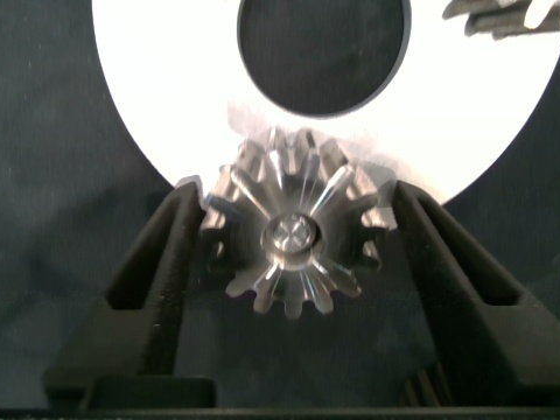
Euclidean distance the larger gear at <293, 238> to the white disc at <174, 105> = 2.3 inches
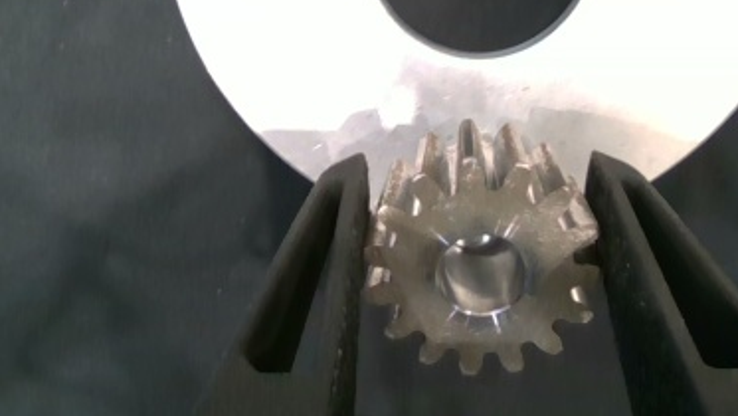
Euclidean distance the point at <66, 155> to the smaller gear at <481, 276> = 4.9 inches
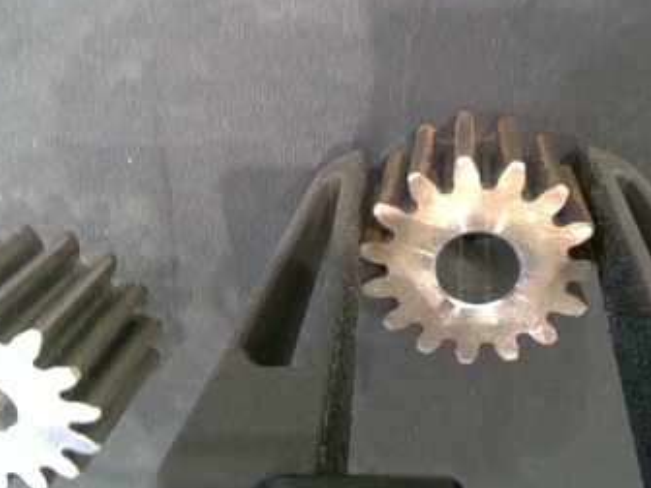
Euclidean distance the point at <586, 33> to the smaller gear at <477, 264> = 1.8 inches
